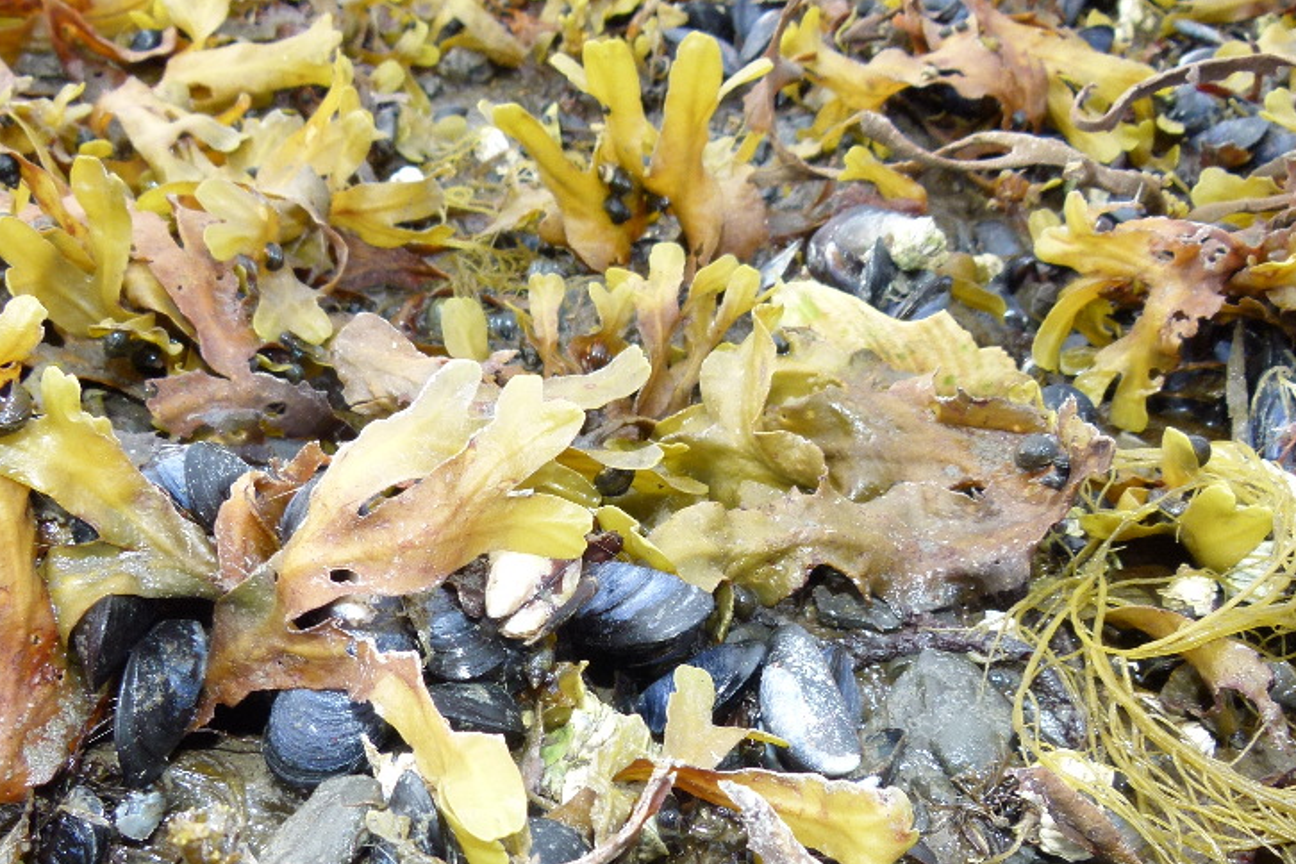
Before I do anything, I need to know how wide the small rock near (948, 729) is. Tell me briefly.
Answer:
Best guess: 0.028 metres.
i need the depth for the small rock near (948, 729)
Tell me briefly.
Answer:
Its depth is about 0.283 metres.
